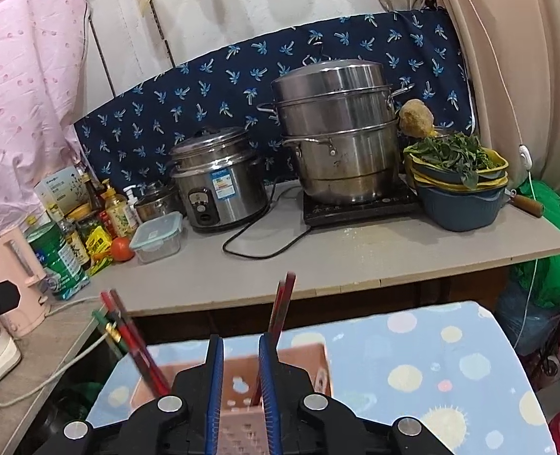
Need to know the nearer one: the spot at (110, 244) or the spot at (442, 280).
The spot at (442, 280).
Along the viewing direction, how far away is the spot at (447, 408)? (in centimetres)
28.1 centimeters.
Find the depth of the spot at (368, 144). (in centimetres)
62.8 centimeters.
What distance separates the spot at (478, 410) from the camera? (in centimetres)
26.2 centimeters.
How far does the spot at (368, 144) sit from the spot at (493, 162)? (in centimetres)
29.5 centimeters.
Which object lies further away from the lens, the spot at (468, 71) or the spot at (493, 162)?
The spot at (468, 71).
